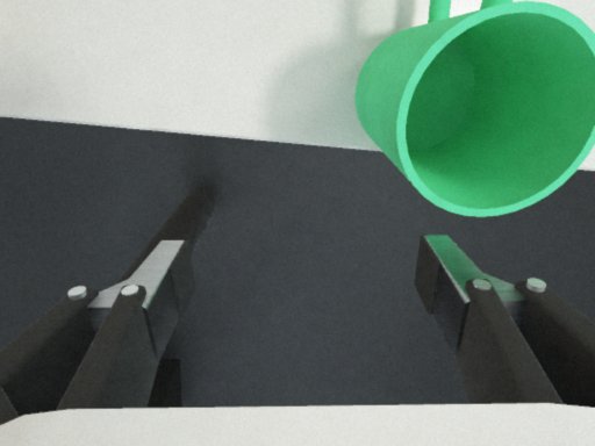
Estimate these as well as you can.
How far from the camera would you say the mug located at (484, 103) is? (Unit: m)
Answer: 0.203 m.
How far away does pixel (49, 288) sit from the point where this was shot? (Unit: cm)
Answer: 118.1 cm.
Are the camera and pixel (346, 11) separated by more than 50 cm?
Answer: No.
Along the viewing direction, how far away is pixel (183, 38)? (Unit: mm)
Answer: 207 mm.
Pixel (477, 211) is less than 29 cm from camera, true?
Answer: Yes.
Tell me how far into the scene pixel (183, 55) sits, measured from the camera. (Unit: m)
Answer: 0.210 m.
